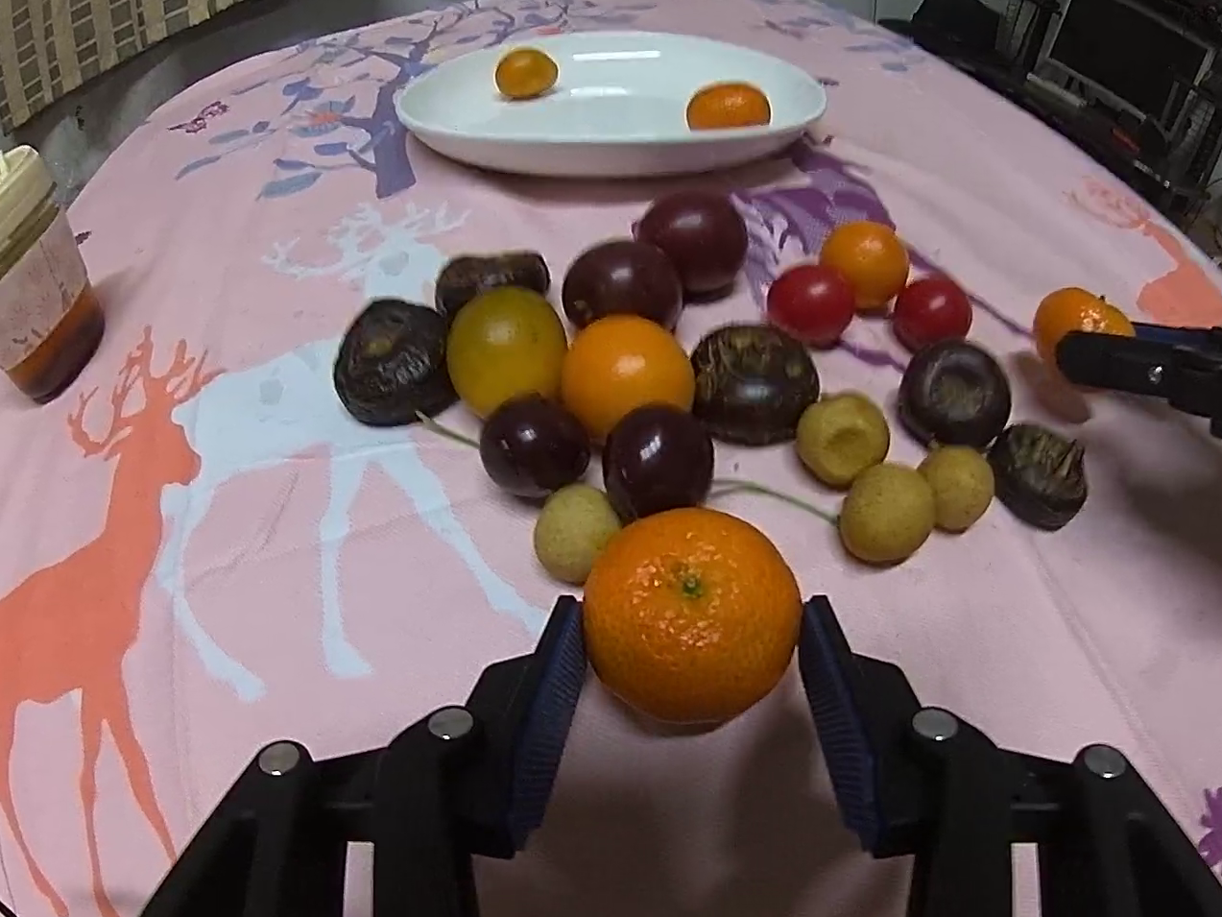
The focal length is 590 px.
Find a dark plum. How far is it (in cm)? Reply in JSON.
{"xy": [658, 462], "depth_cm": 13.3}
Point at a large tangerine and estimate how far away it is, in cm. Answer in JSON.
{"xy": [692, 615], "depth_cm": 10.8}
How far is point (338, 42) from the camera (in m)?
0.43
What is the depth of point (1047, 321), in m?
0.19
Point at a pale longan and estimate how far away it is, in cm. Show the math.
Location: (575, 543)
Edges: (544, 570), (602, 490)
Size in the image = √((602 - 544)² + (570 - 490)²) = 99 px
Real size ≈ 2.4 cm
Distance from the camera = focal length × real size / size in the image = 590 × 2.4 / 99 = 14.3 cm
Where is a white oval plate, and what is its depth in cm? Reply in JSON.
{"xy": [795, 125], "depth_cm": 25.0}
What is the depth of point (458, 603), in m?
0.14
